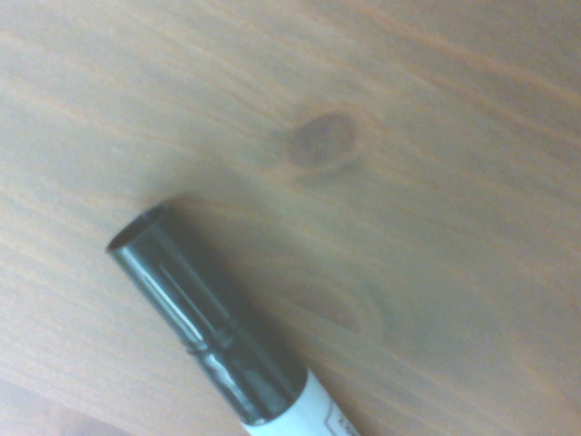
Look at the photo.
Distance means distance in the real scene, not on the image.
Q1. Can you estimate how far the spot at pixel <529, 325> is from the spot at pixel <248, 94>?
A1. 6.5 cm

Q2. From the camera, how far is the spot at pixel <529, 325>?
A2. 12.2 cm

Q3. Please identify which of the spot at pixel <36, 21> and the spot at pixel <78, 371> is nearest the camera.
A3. the spot at pixel <36, 21>

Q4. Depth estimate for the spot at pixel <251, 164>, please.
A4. 11.1 cm

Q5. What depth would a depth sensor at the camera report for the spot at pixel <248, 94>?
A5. 10.6 cm

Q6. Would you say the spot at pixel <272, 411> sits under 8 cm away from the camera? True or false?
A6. false

